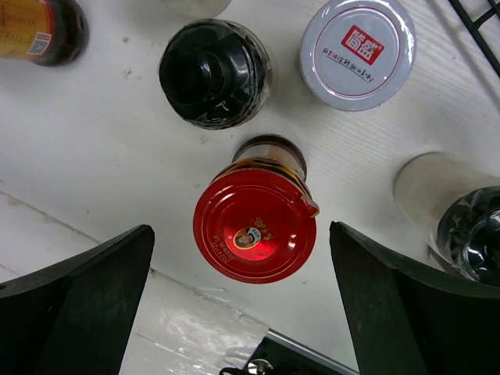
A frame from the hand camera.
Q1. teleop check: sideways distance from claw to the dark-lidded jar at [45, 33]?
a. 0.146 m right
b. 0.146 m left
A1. b

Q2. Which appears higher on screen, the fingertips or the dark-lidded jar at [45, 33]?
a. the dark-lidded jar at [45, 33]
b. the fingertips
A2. a

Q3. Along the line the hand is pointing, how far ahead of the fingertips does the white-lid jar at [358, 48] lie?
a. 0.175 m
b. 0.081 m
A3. b

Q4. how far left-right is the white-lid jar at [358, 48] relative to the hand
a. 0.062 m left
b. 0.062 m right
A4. b

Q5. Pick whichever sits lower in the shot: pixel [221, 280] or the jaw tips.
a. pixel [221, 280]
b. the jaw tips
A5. a

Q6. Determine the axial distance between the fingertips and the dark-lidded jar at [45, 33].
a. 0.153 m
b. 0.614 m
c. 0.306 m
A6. a

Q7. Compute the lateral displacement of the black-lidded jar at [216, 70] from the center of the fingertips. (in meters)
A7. 0.012 m left.

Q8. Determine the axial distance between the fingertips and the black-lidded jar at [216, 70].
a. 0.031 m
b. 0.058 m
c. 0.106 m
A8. b

